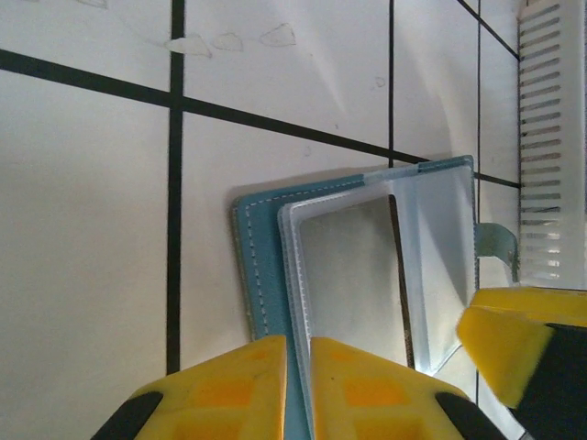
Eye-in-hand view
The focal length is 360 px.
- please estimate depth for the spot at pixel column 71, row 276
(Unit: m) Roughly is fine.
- Around 0.08 metres.
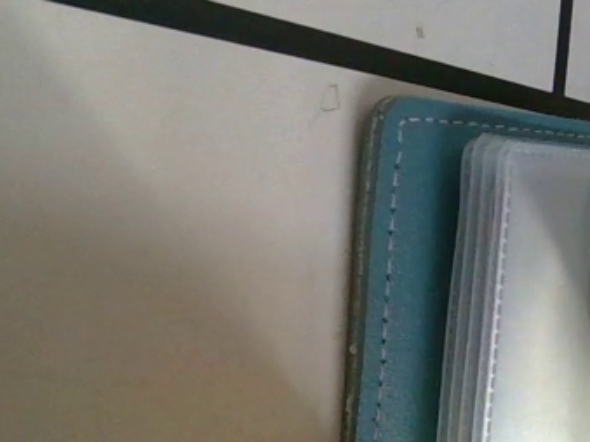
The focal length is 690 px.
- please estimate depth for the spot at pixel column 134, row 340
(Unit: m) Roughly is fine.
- Around 0.08 metres.
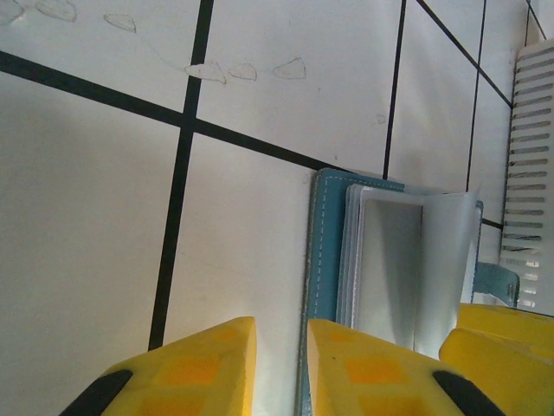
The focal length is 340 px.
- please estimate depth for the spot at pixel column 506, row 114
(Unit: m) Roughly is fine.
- Around 0.27 metres.
